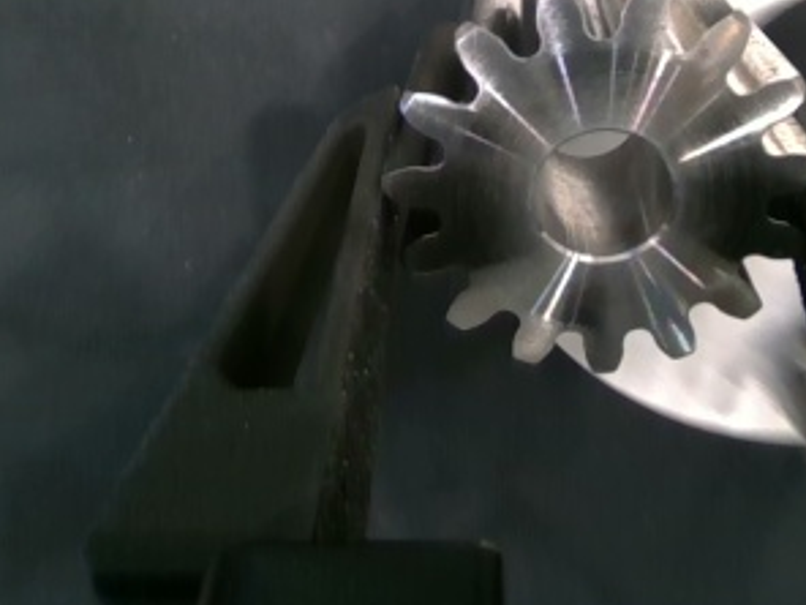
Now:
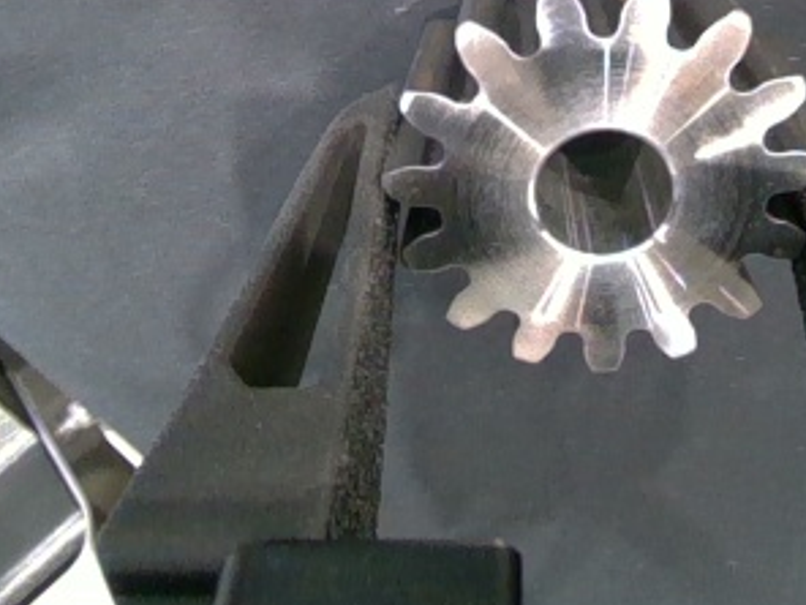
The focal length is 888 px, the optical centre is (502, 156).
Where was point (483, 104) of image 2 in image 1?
moved
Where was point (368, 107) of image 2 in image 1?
on the gripper
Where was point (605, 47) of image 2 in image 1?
moved
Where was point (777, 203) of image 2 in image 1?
on the gripper
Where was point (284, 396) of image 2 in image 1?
on the gripper
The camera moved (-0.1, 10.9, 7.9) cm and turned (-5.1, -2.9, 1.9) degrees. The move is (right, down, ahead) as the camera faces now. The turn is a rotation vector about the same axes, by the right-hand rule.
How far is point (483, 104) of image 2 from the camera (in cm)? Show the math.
Match in image 1: it moved, so can't triangulate
Depth ~ 9.6 cm
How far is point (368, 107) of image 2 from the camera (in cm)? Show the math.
Match in image 1: it moves with the camera, so can't triangulate
Depth ~ 11.9 cm
